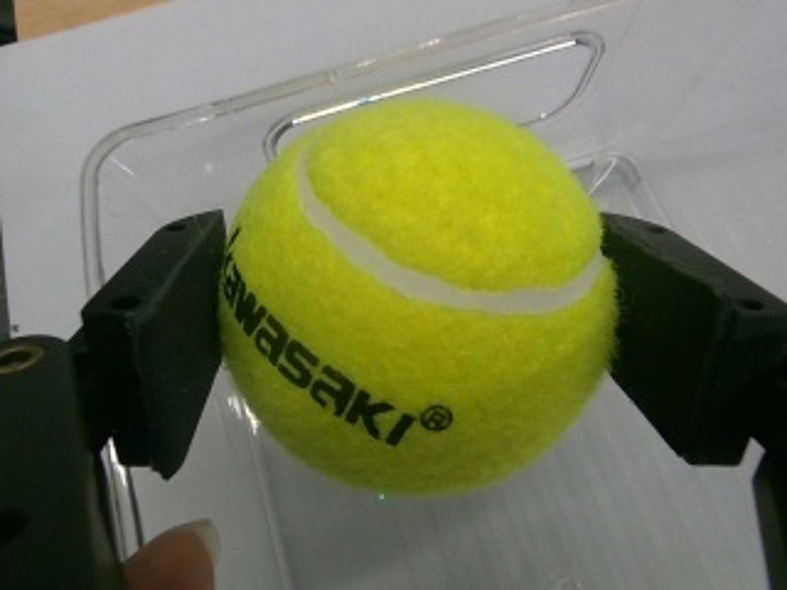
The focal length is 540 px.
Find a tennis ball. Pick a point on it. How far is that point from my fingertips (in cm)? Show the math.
Where the fingertips would meet: pixel (397, 272), depth ≈ 10.8 cm
Tennis ball: pixel (419, 286), depth ≈ 7.9 cm
Ahead = object depth - fingertip depth = 7.9 - 10.8 = -2.9 cm
Right of the fingertips ≈ 0.2 cm
Down from the fingertips ≈ 0.3 cm
Total distance = √(ahead² + right² + down²) = √((-2.9)² + 0.2² + 0.3²) = 2.9 cm
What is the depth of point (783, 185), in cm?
17.9
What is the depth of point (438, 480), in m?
0.09
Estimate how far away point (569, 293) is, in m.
0.09
